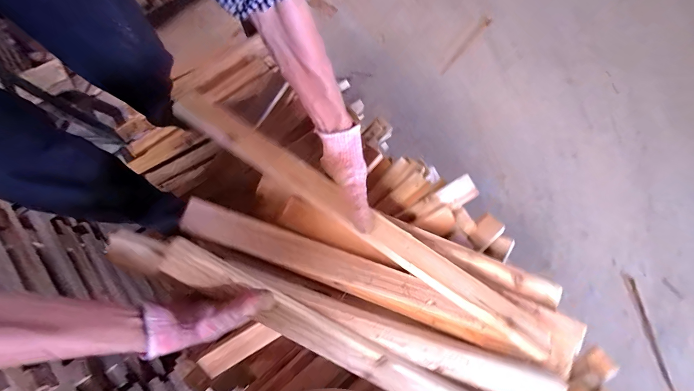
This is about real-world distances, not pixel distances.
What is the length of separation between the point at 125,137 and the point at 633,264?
2133 mm

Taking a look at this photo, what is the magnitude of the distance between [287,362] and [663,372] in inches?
70.92

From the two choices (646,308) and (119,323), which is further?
(646,308)

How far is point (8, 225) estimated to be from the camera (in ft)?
2.426

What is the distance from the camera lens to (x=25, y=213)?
0.798m

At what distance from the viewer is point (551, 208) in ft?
5.001

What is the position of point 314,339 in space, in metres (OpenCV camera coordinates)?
(-0.041, 0.185, 0.416)

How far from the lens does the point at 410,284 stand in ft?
1.477

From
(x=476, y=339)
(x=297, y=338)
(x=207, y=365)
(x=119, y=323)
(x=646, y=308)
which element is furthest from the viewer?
(x=646, y=308)

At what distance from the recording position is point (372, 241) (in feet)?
1.465

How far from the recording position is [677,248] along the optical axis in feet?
5.106

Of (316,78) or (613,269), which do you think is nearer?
(316,78)

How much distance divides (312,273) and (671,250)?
1.948 metres

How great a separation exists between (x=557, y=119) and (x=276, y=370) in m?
1.794

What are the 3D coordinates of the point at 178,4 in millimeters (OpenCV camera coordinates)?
(-875, -990, 1690)

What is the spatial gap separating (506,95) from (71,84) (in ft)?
6.612

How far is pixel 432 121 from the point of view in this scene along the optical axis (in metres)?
1.741

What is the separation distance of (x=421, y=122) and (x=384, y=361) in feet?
4.927

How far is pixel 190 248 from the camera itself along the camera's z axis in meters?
0.392

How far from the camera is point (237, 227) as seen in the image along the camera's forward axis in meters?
0.432

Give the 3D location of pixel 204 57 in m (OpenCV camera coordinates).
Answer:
(-0.773, -0.748, 1.769)

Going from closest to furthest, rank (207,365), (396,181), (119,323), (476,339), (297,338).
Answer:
(119,323)
(297,338)
(476,339)
(207,365)
(396,181)
